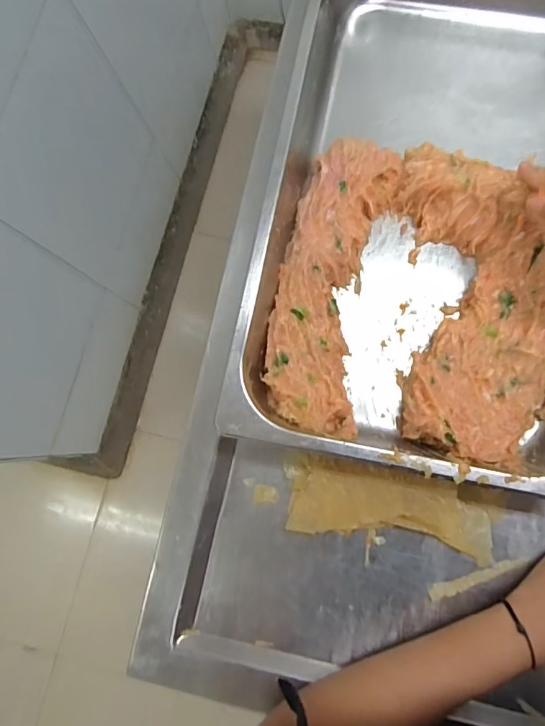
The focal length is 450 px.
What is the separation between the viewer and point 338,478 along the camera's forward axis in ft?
1.369

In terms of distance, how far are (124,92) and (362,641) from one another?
43.25 inches

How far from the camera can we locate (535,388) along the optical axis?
1.266 ft

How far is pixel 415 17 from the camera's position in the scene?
49.8 centimetres

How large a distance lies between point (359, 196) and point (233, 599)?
407mm

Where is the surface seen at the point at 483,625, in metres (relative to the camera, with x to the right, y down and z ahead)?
(0.169, 0.209, 0.348)

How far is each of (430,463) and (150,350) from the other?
1113 millimetres

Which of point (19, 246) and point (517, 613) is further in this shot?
point (19, 246)

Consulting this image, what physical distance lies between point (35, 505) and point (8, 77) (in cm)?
170.1

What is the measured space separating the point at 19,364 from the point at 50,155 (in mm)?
400

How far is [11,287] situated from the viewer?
2.869ft

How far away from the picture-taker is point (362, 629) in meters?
0.409

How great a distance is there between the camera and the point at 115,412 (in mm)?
1303

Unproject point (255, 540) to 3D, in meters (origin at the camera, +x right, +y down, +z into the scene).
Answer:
(-0.014, 0.169, 0.438)

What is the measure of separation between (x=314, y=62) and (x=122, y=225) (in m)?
0.789

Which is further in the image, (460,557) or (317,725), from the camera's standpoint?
(460,557)

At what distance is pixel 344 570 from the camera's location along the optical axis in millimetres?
422

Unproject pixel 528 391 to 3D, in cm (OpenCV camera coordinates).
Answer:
(22.9, 2.5, 38.5)

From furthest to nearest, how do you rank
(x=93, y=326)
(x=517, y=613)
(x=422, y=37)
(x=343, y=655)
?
1. (x=93, y=326)
2. (x=422, y=37)
3. (x=343, y=655)
4. (x=517, y=613)

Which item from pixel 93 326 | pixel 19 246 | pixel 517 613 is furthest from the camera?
pixel 93 326

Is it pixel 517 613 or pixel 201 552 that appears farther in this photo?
pixel 201 552

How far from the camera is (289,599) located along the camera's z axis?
0.429m

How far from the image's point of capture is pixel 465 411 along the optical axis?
38.7 centimetres
